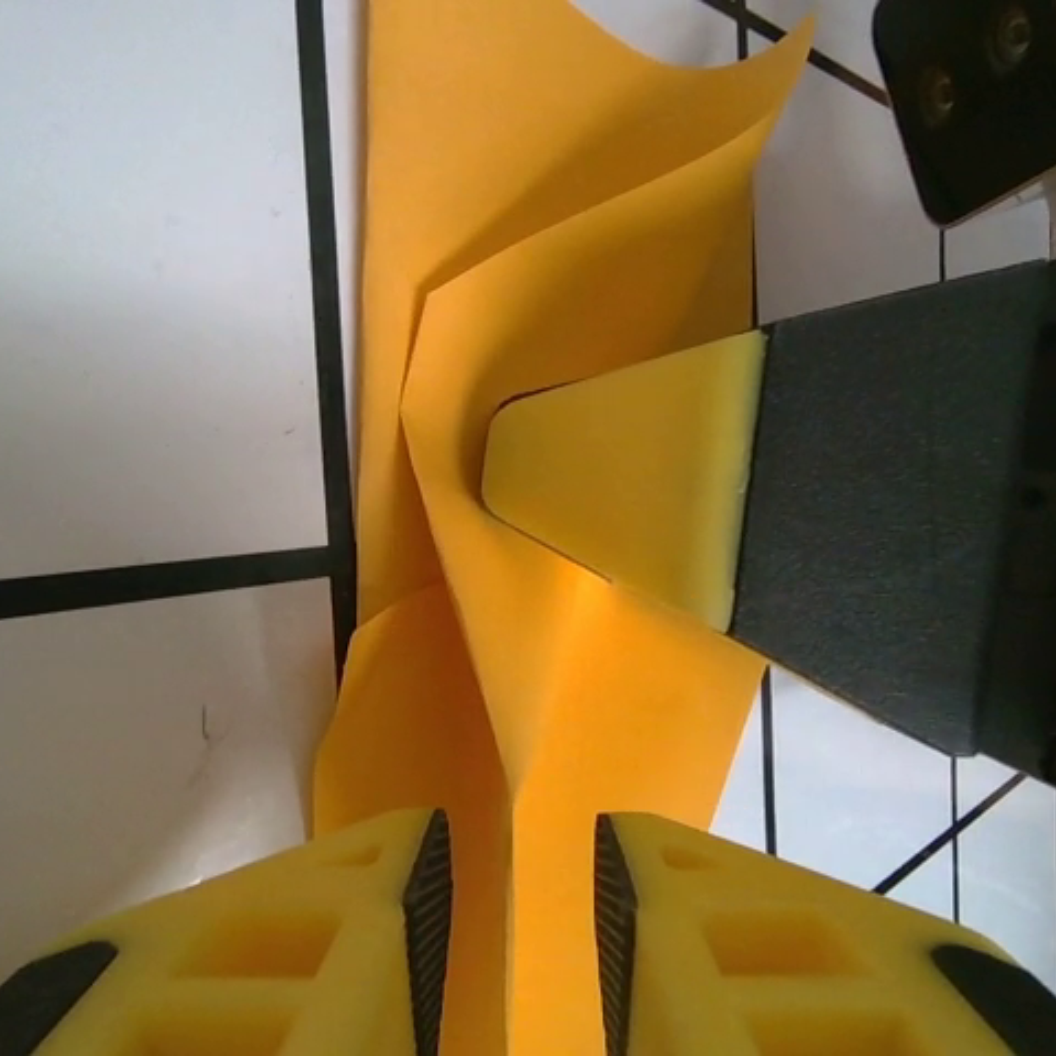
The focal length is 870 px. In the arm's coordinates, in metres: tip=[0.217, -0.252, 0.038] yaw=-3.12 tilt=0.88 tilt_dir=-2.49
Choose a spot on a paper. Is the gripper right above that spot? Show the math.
Paper: pixel (555, 221)
Going straight down, the gripper lands at: (369, 795)
Error right in the image ≈ 0.032 m
Error up in the image ≈ 0.082 m
Image right, in the arm's axes = (cos(yaw), sin(yaw)) = (cos(-3.12), sin(-3.12)) = (-1.000, -0.022)
Image up, in the arm's axes = (-sin(yaw), cos(yaw)) = (0.022, -1.000)
Move = error right · image right + error up · image up = 0.032 · (-1.000, -0.022) + 0.082 · (0.022, -1.000) = (-0.030, -0.083) m
New position = tip + move = (0.217, -0.252) + (-0.030, -0.083) = (0.187, -0.335) m
Length of the move = √((-0.030)² + (-0.083)²) = 0.088 m
Lined up (within 0.02 m)? 0.088 ≥ 0.02, so no
